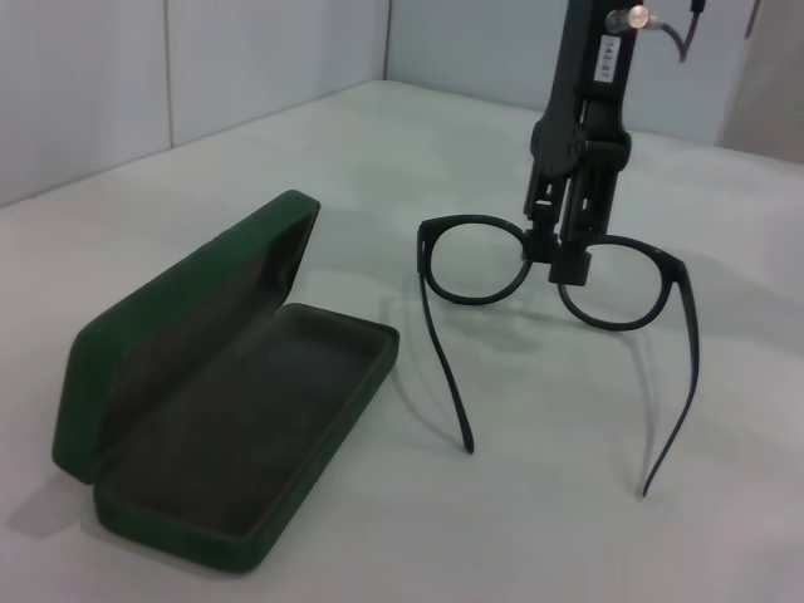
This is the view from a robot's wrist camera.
### camera to the dark lined tray distance pls
(A) 0.18 meters
(B) 0.32 meters
B

### How wide does the hand have to open to take the dark lined tray?
(A) 0.06 meters
(B) 0.02 meters
(C) 0.10 meters
(D) 0.04 meters
C

